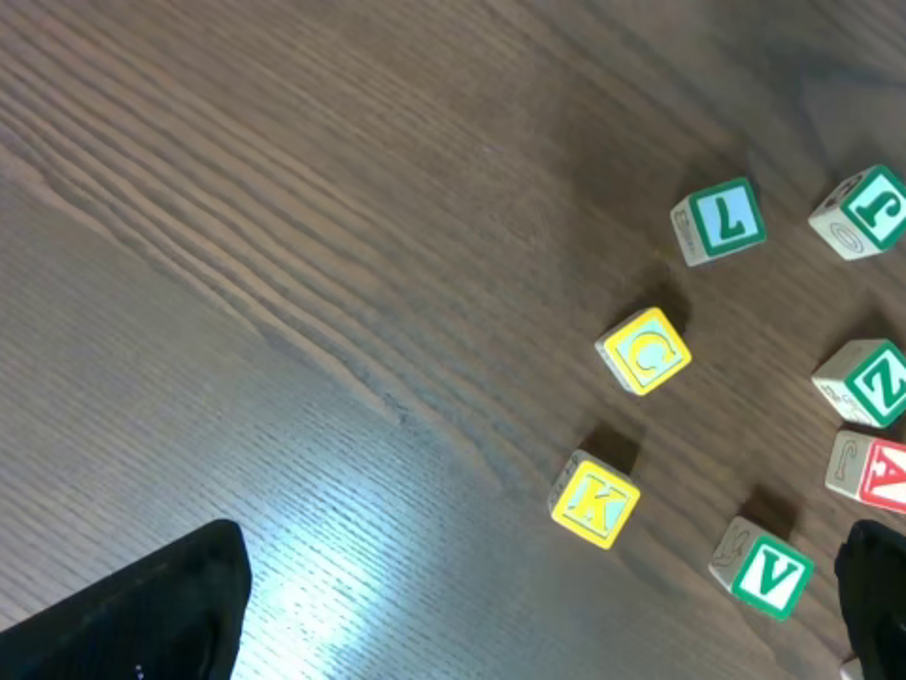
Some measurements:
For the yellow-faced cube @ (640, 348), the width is 33 millimeters.
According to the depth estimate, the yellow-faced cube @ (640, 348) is 273 millimeters from the camera.
